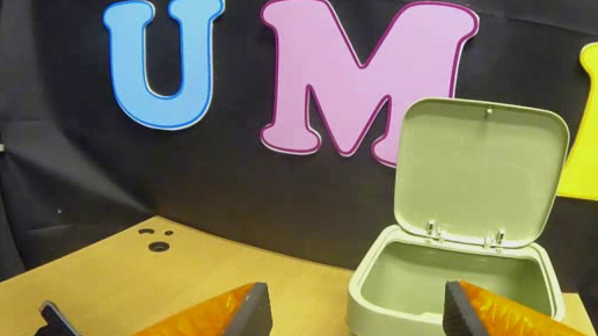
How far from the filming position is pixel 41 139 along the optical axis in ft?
2.879

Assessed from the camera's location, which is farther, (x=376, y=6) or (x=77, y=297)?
(x=77, y=297)

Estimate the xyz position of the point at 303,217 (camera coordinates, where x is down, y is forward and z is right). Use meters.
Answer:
(0.116, 0.774, 0.007)

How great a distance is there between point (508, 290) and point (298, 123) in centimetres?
45.5

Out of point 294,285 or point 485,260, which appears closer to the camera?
point 485,260

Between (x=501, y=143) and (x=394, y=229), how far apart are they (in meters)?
0.185

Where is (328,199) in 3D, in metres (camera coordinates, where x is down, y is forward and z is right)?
(0.070, 0.716, 0.056)

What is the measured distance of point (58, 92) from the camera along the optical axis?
2.769 ft

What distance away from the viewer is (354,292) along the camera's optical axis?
32.4cm

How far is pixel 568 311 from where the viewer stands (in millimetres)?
589

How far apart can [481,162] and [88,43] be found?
2.793 feet

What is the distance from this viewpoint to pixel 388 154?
614 millimetres

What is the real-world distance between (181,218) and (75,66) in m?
0.523

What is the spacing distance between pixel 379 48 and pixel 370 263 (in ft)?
1.199

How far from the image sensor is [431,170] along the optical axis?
0.418 m

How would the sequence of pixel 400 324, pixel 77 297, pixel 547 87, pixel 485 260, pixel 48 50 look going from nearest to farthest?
pixel 400 324 < pixel 485 260 < pixel 547 87 < pixel 77 297 < pixel 48 50

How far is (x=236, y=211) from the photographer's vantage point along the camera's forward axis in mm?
850

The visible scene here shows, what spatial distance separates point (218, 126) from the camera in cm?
72.4

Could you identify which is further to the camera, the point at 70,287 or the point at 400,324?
the point at 70,287

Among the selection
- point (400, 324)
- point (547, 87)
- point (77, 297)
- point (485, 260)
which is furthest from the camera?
point (77, 297)

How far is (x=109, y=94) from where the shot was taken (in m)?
0.771

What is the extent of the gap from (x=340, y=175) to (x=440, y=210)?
0.870ft

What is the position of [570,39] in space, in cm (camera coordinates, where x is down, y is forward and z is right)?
(-21.1, 41.5, 39.8)
